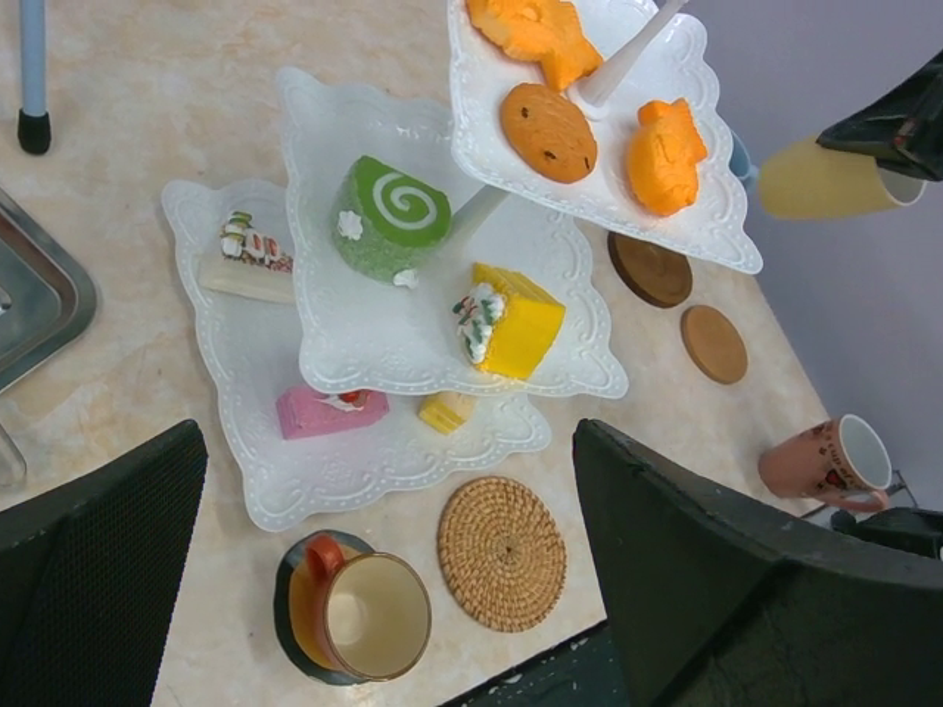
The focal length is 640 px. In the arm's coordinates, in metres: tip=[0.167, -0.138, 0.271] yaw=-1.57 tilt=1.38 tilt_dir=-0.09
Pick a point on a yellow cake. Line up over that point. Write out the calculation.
Yellow cake: at (510, 315)
Spot straight below the gripper: (186, 585)
Offset right in the image: about 0.107 m
Offset up in the image: about 0.111 m
Image right, in the arm's axes = (cos(yaw), sin(yaw)) = (cos(-1.57), sin(-1.57)) = (0.001, -1.000)
Image up, in the arm's axes = (-sin(yaw), cos(yaw)) = (1.000, 0.001)
Move = offset right * image right + offset up * image up = 0.107 * (0.001, -1.000) + 0.111 * (1.000, 0.001) = (0.111, -0.107) m
Target = tip + move = (0.167, -0.138) + (0.111, -0.107) = (0.278, -0.245) m
Distance to move = sqrt(0.111^2 + (-0.107)^2) = 0.154 m
Lined up to begin with (within 0.02 m)? 0.154 >= 0.02, so no
